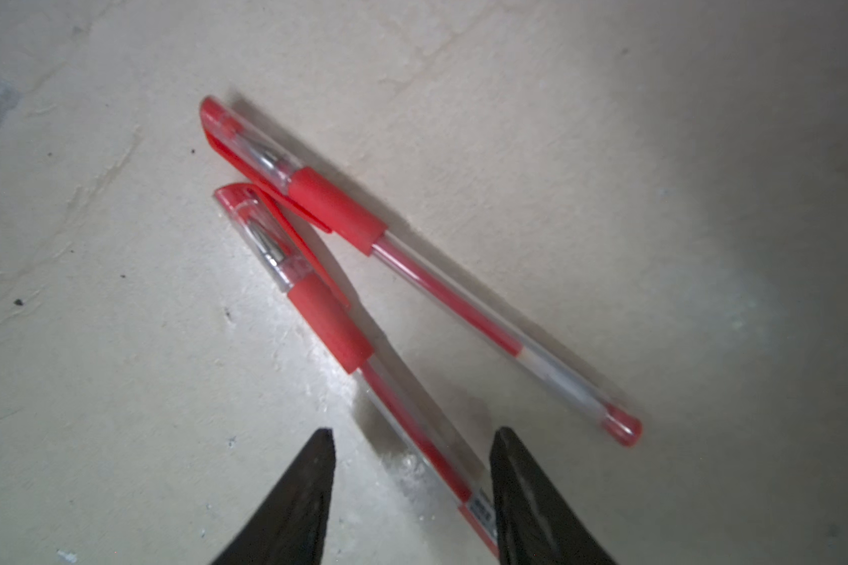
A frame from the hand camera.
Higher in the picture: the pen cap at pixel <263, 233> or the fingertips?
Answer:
The pen cap at pixel <263, 233>.
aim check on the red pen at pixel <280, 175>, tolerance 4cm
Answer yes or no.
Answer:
No.
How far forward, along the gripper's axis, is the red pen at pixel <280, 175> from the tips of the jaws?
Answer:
About 3.6cm.
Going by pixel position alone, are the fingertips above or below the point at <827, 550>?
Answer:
Above.
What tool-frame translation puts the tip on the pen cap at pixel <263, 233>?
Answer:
Left by 4.7cm, up by 4.8cm, forward by 3.4cm.
